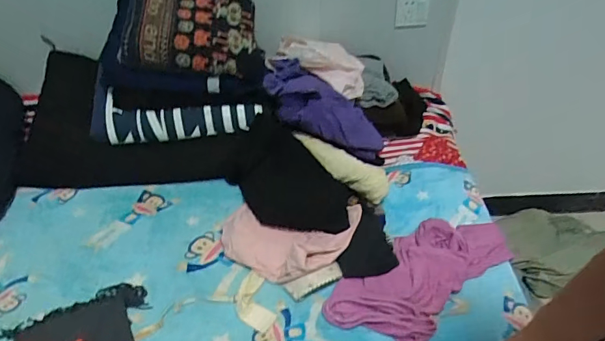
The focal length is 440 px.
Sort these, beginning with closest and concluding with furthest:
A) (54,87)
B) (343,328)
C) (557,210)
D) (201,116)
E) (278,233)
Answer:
(343,328) → (278,233) → (201,116) → (54,87) → (557,210)

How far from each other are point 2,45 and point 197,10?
74.6 centimetres

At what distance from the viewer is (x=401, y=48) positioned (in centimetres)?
123.5

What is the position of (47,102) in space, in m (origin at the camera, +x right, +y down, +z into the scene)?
(-0.693, -0.185, 1.210)

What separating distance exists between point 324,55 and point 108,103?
511 mm

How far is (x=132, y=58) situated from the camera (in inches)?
37.62

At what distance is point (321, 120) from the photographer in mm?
930

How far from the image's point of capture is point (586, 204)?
1645 mm

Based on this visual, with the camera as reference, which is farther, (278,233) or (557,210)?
(557,210)

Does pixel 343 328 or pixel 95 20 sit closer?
pixel 343 328

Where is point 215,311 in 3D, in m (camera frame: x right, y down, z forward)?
(-0.165, 0.265, 0.834)

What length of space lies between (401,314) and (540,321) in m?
0.34

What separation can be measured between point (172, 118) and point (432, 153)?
65.9 centimetres

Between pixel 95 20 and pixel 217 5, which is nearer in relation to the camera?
pixel 217 5

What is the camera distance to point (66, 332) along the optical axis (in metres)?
0.78

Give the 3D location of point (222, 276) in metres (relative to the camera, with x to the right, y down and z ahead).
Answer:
(-0.162, 0.215, 0.892)

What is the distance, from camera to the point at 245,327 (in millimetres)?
807

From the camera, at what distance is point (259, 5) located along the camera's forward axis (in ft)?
3.79

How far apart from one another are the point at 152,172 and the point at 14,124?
14.53 inches

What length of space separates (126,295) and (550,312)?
739 mm

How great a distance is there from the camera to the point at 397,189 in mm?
1042

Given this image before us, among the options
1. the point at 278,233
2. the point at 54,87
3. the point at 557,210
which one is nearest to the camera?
the point at 278,233

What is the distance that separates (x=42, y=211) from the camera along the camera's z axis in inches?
40.75
